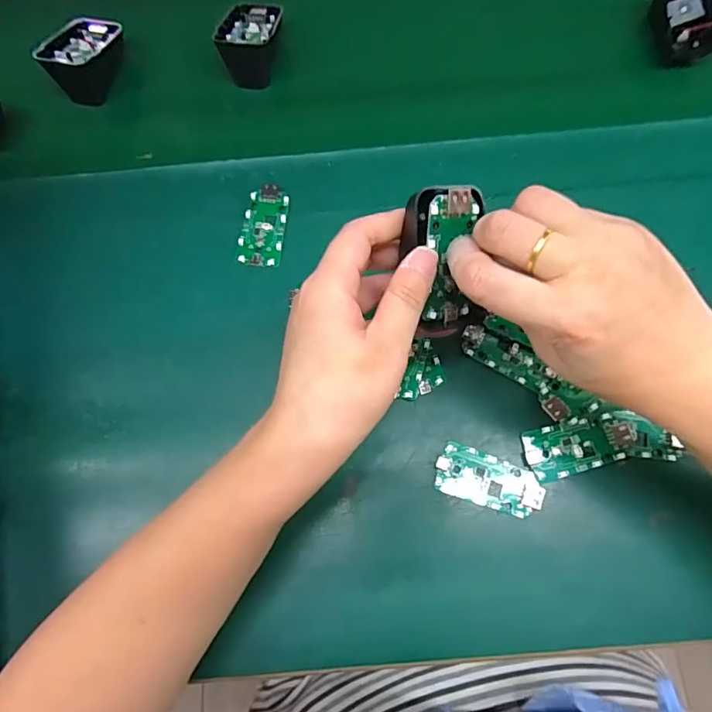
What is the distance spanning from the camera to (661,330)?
194 mm

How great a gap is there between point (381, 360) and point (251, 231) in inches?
7.85

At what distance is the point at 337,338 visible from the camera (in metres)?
0.20

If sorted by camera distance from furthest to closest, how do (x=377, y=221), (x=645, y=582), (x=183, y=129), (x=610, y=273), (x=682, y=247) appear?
1. (x=183, y=129)
2. (x=682, y=247)
3. (x=645, y=582)
4. (x=377, y=221)
5. (x=610, y=273)

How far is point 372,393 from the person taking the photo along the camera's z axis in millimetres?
198

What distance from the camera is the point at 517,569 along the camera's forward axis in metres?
0.28

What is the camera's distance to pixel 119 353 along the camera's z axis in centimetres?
33.5

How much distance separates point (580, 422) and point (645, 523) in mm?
68

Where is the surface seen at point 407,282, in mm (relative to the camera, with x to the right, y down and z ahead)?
(23, -33, 218)

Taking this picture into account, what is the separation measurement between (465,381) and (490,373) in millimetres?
17

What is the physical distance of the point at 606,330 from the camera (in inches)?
7.39

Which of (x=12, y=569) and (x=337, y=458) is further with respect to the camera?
(x=12, y=569)

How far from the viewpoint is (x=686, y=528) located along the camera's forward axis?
28.3cm

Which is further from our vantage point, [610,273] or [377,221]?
[377,221]

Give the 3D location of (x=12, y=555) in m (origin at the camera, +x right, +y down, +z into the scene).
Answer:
(-0.208, 0.121, 0.295)

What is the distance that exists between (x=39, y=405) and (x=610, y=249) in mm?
347

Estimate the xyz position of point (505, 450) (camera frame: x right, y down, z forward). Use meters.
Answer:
(0.094, 0.059, 0.305)

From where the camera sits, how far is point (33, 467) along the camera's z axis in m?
0.31

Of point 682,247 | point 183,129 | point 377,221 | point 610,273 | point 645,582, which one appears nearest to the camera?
point 610,273

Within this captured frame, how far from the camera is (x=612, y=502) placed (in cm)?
29.3

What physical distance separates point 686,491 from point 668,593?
0.06 m

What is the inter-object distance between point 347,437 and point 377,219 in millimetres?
108

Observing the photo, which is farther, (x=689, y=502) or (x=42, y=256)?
(x=42, y=256)
